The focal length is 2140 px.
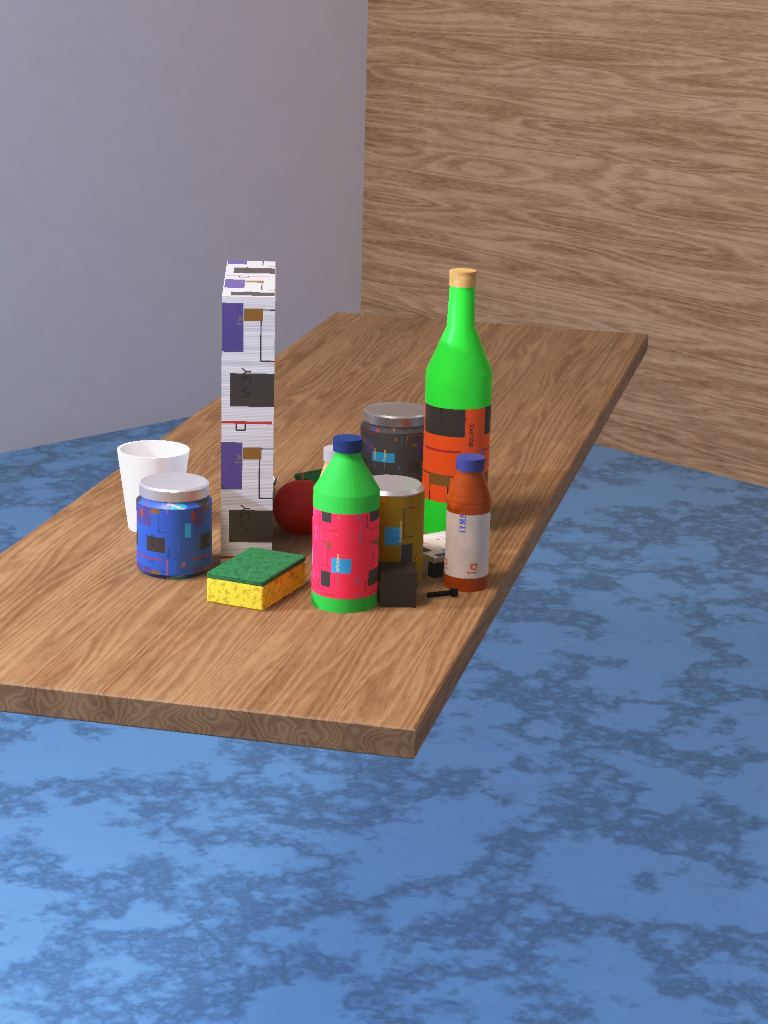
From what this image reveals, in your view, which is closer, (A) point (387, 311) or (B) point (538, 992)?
(B) point (538, 992)

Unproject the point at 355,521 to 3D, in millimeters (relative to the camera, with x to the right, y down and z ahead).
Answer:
(-29, 10, 2146)

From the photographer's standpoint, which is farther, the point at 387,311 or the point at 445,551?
the point at 387,311

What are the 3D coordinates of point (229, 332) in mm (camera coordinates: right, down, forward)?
(-162, -189, 2244)

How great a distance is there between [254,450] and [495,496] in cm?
43.1

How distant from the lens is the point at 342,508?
2.141 meters

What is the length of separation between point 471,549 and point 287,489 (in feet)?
0.894

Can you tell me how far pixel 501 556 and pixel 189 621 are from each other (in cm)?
40.8

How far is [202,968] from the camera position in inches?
126.33

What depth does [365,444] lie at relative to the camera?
8.372 feet

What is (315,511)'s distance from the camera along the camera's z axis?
2163mm

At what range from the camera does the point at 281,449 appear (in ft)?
9.188

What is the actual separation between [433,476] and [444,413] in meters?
0.076

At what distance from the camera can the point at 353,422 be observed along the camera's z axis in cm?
295.4

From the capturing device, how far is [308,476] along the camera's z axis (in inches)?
99.39

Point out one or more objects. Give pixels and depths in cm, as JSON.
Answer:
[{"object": "box", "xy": [247, 406], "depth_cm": 226.7}, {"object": "jar", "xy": [174, 525], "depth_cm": 224.0}]

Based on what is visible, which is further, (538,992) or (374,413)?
(538,992)

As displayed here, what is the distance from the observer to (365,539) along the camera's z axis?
2.157 metres
